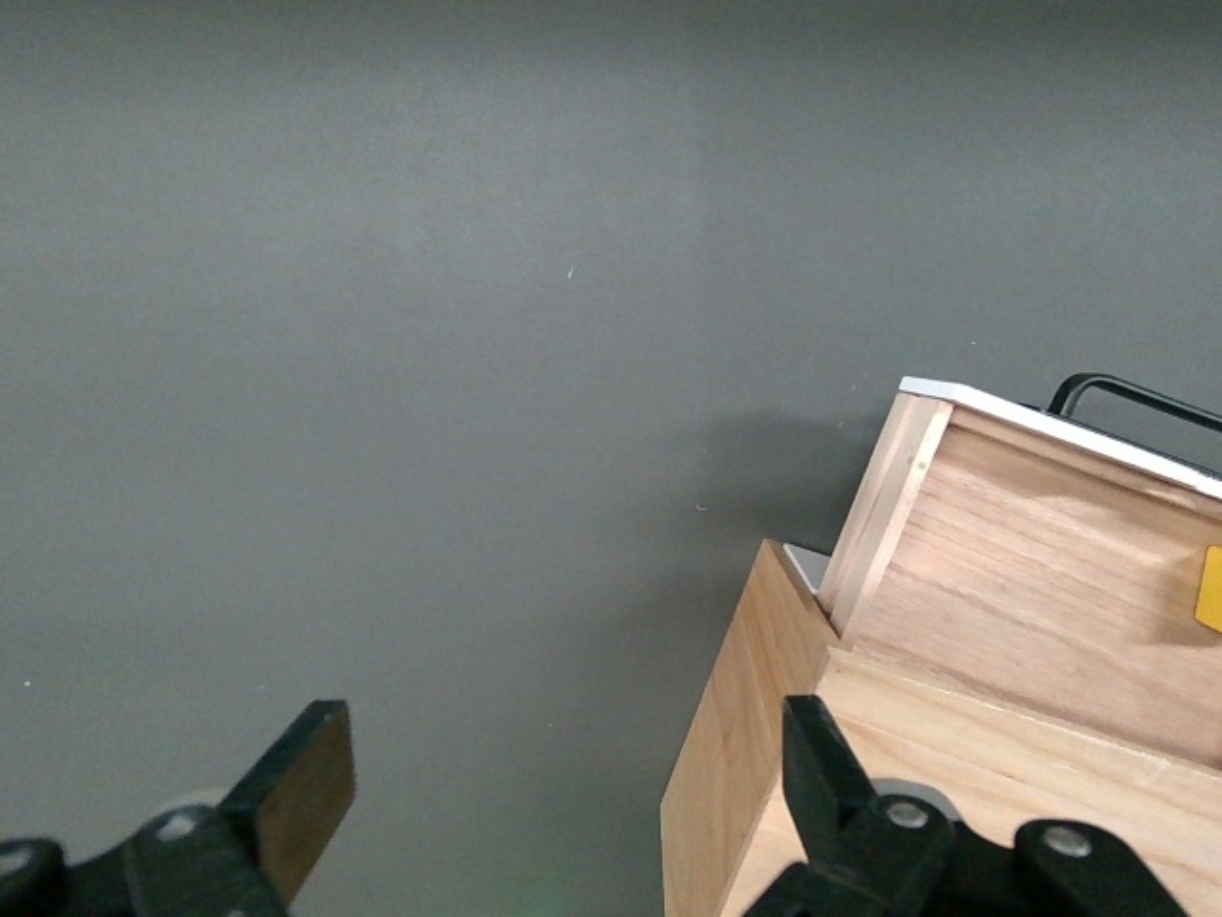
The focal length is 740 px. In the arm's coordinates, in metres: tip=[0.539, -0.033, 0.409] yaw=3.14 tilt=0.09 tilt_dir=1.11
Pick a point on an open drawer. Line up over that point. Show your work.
Open drawer: pixel (1041, 553)
Spot straight below the gripper: (626, 454)
Error right in the picture ~ 0.262 m
Error up in the picture ~ -0.049 m
Picture right, in the arm's axes = (cos(yaw), sin(yaw)) = (cos(3.14), sin(3.14)) = (-1.000, 0.002)
Picture up, in the arm's axes = (-sin(yaw), cos(yaw)) = (-0.002, -1.000)
Move = error right * picture right + error up * picture up = 0.262 * (-1.000, 0.002) + (-0.049) * (-0.002, -1.000) = (-0.262, 0.050) m
Target = tip + move = (0.539, -0.033) + (-0.262, 0.050) = (0.277, 0.017) m
Length of the move = sqrt((-0.262)**2 + 0.050**2) = 0.267 m
Lined up before moving (within 0.02 m)? 0.267 >= 0.02, so no
